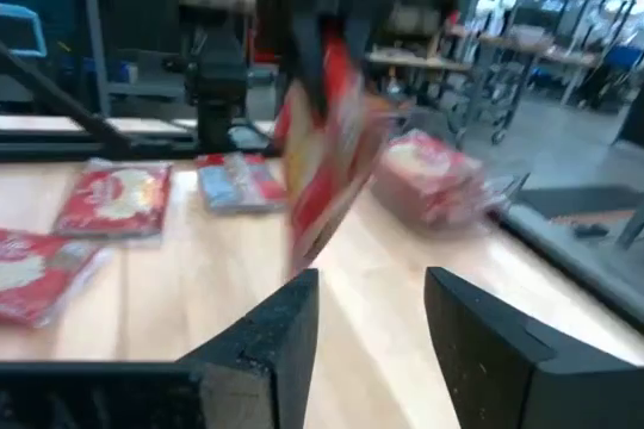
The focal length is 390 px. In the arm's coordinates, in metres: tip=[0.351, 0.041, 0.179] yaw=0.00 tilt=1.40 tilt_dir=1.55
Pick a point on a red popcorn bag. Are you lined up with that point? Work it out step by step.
Red popcorn bag: at (19, 272)
Where the gripper would land if lowered vertically: below the image
Offset right in the image: about -0.261 m
Offset up in the image: about 0.173 m
Image right, in the arm's axes = (cos(yaw), sin(yaw)) = (cos(0.00), sin(0.00)) = (1.000, 0.000)
Image up, in the arm's axes = (-sin(yaw), cos(yaw)) = (0.000, 1.000)
Move = offset right * image right + offset up * image up = -0.261 * (1.000, 0.000) + 0.173 * (0.000, 1.000) = (-0.261, 0.173) m
Target = tip + move = (0.351, 0.041) + (-0.261, 0.173) = (0.090, 0.214) m
Distance to move = sqrt((-0.261)^2 + 0.173^2) = 0.313 m
Lined up (within 0.02 m)? 0.313 >= 0.02, so no
